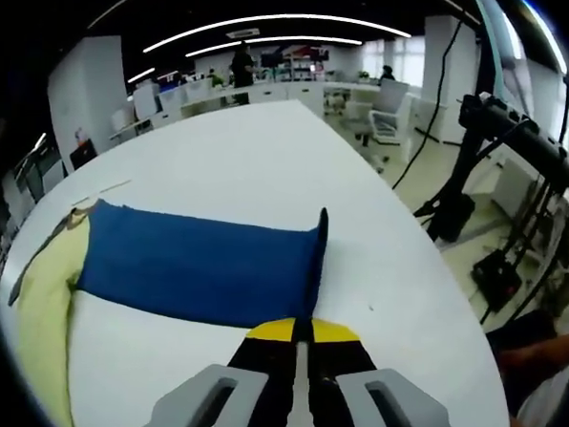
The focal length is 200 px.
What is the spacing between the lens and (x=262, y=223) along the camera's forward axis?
0.696ft

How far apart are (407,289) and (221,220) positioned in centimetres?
19.9

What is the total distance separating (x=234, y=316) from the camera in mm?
131

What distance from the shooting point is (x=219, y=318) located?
13.0 cm

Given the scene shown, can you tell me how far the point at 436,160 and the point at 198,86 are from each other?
314.8cm

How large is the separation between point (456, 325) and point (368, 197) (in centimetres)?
17.6

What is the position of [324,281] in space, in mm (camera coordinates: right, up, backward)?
(31, -54, -153)

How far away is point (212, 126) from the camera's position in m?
0.59

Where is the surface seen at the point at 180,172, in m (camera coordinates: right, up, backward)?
(-0.196, 0.080, -0.343)

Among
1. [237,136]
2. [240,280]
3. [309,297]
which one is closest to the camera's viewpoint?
[309,297]

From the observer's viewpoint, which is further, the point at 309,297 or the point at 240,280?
the point at 240,280

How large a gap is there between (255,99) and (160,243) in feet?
7.04

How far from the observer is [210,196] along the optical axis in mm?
264

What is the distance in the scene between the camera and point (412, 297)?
0.13 m

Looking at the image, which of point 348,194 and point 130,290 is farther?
point 348,194

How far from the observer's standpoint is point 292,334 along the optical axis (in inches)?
3.34

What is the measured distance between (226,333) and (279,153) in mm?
299

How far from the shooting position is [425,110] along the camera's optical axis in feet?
8.83

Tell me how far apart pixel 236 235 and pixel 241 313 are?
0.267 feet

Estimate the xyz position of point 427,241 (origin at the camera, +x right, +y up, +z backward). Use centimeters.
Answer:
(14.6, -2.7, -17.0)

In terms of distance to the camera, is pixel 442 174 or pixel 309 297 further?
pixel 442 174

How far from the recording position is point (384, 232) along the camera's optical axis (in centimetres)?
18.6

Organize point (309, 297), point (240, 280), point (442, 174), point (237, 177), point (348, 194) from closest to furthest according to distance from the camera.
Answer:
point (309, 297) → point (240, 280) → point (348, 194) → point (237, 177) → point (442, 174)
